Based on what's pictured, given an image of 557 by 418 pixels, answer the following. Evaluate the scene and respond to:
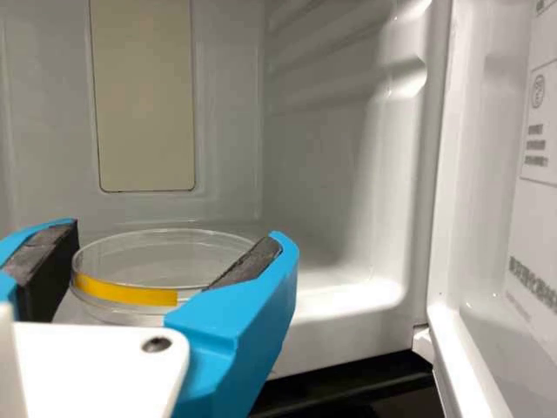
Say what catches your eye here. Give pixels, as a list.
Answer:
- petri dish (157, 262)

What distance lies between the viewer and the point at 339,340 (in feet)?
0.652

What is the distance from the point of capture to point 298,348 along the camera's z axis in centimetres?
19.1

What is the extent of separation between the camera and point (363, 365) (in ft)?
0.685
